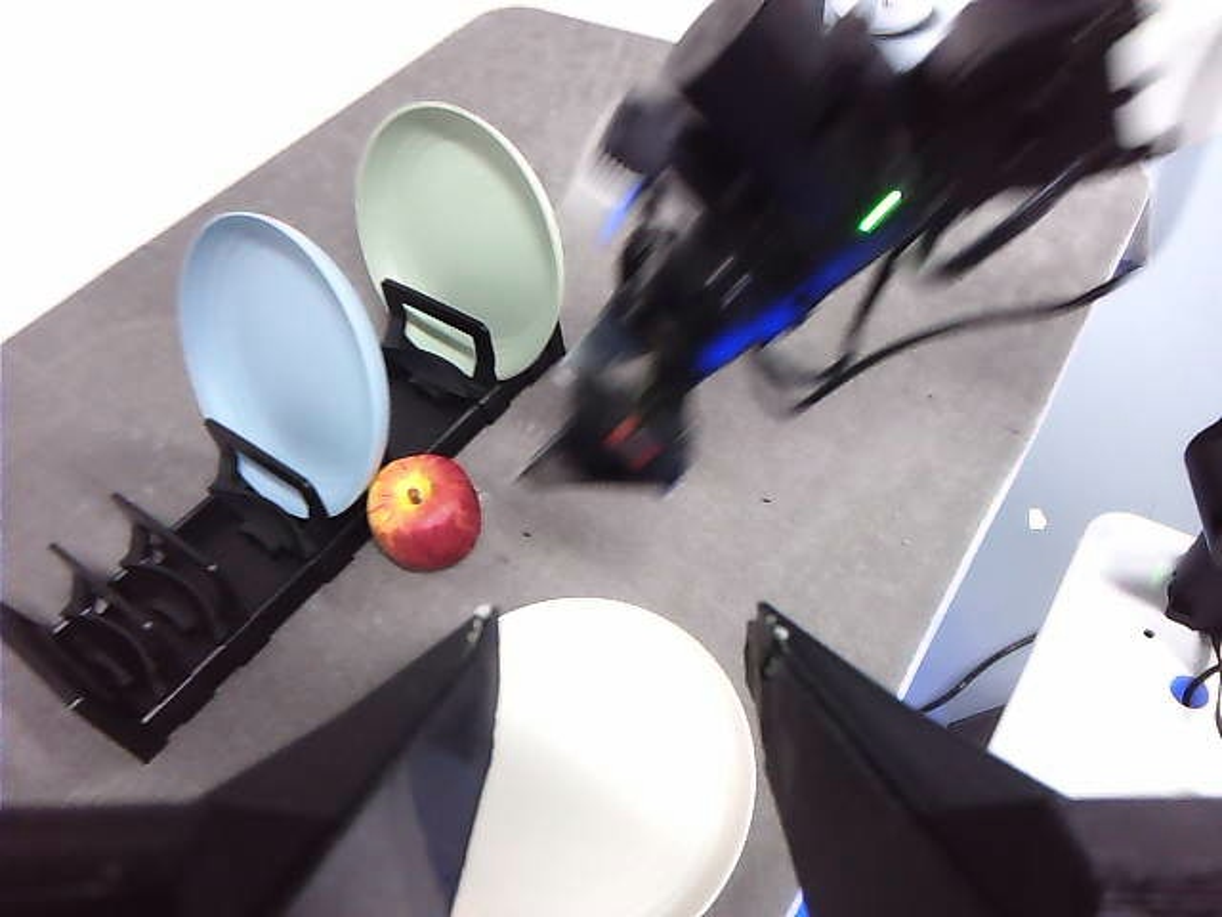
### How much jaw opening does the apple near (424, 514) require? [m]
0.071 m

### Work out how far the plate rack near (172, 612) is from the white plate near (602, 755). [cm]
28.7 cm

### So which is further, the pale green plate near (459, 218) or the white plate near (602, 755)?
the pale green plate

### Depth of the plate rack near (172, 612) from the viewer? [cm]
55.0 cm

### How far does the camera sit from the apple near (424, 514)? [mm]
536 mm

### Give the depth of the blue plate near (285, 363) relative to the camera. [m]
0.572 m

